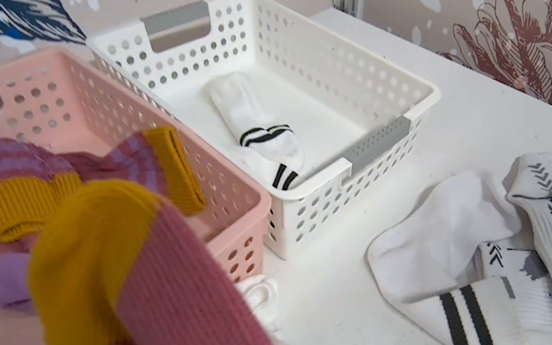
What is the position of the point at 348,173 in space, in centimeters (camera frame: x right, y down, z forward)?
(5.9, 0.1, 31.0)

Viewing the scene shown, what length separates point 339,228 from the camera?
36.6 centimetres

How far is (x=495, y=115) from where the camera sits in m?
0.492

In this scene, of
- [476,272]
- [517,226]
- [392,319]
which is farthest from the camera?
[517,226]

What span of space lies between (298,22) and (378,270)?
29.9 cm

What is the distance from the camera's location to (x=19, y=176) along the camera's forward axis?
34.8 centimetres

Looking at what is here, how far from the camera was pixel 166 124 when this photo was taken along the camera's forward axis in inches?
13.82

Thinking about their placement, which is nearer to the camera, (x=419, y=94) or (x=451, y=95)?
(x=419, y=94)

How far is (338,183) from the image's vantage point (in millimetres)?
323

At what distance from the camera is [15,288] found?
0.951 ft

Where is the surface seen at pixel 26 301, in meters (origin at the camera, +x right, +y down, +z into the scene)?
(-0.164, 0.084, 0.293)

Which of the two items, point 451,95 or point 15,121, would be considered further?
point 451,95

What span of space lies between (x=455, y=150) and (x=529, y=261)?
0.161m

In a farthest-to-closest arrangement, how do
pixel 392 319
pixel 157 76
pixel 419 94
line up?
pixel 157 76 → pixel 419 94 → pixel 392 319

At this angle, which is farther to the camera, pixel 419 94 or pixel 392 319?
pixel 419 94

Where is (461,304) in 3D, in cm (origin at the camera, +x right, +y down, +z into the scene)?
(13.9, 9.2, 27.3)

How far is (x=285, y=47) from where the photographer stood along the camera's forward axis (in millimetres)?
528

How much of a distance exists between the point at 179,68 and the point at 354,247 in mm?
303

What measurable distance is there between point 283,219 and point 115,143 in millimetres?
225

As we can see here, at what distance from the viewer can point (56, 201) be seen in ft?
1.141

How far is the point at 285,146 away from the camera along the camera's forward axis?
427 mm

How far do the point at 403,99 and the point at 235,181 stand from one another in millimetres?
210

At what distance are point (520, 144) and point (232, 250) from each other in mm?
374
